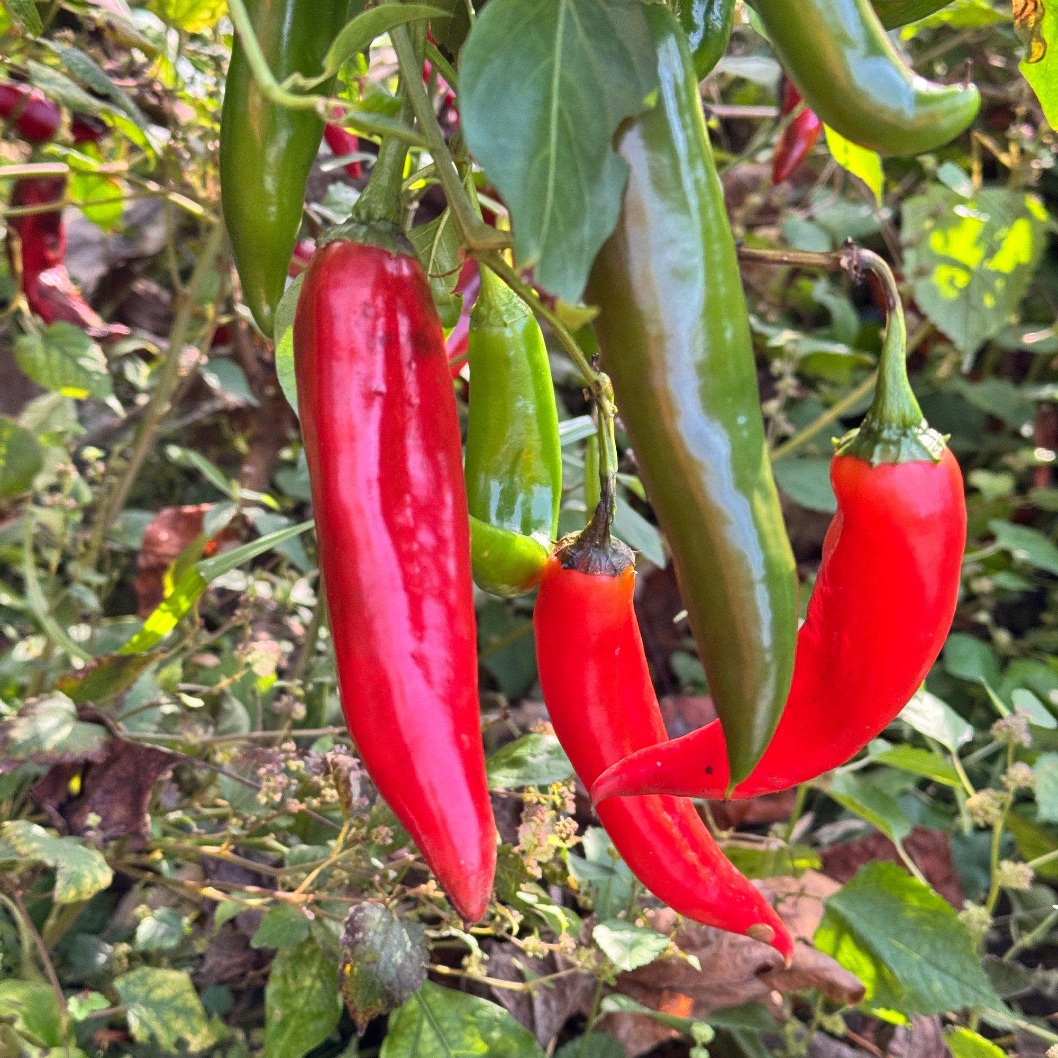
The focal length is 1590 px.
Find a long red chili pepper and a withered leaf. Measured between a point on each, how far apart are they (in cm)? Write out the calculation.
Long red chili pepper: pixel (394, 532), depth ≈ 27.1 cm
Withered leaf: pixel (380, 961), depth ≈ 35.5 cm
Offset in the image plane ≈ 9.7 cm
Depth offset = 35.5 − 27.1 = 8.4 cm
Distance = √(offset in the image plane² + depth offset²) = √(9.7² + 8.4²) = 12.8 cm
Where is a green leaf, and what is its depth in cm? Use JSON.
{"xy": [200, 584], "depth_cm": 39.8}
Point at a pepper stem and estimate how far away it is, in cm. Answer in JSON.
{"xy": [893, 385], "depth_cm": 30.3}
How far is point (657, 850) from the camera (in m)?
0.33
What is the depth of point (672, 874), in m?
0.33
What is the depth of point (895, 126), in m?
0.24
